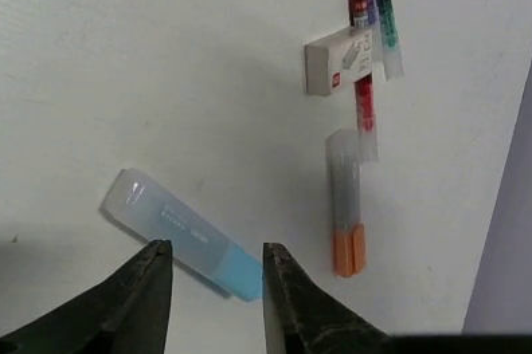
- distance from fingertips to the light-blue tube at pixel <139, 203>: 8.9 cm
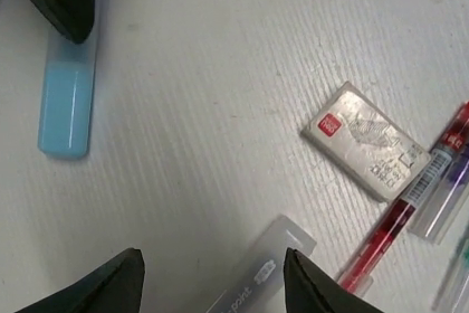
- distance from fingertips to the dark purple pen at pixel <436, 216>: 12.6 cm
